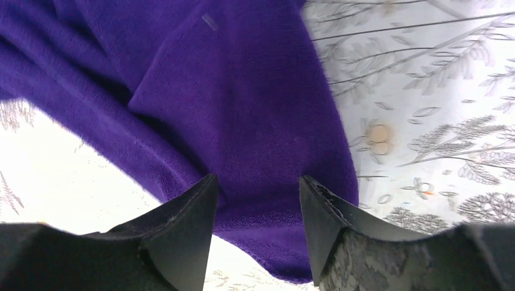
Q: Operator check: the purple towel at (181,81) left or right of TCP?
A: left
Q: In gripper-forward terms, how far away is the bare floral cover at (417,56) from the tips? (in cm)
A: 2.1 cm
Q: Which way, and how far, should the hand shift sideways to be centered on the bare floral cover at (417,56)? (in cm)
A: right 6.8 cm
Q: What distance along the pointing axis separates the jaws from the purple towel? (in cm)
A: 4.0 cm
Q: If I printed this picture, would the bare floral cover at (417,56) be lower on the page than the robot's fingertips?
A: no
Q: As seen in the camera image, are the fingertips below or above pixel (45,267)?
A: above
